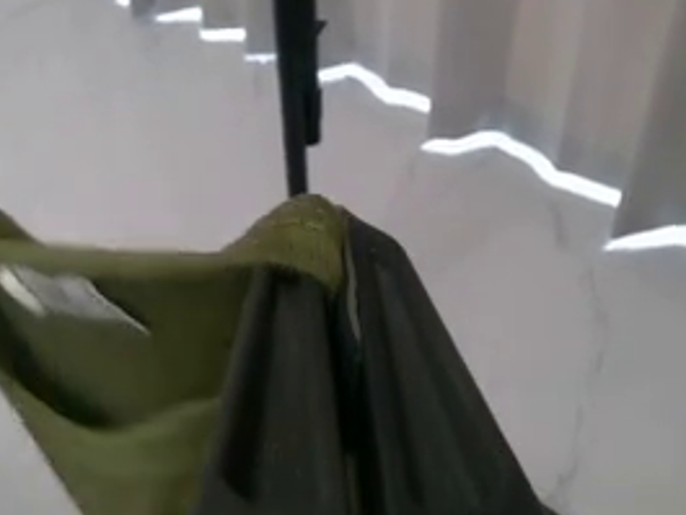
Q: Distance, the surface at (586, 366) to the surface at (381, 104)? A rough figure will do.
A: Roughly 0.7 m.
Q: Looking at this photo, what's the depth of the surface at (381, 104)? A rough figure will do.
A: That's 1.8 m.
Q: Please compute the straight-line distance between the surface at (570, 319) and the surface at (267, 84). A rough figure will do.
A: 0.9 m or so.
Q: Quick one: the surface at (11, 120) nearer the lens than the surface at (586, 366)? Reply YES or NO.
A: NO
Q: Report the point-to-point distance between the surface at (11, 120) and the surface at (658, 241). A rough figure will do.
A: Best guess: 1.3 m.
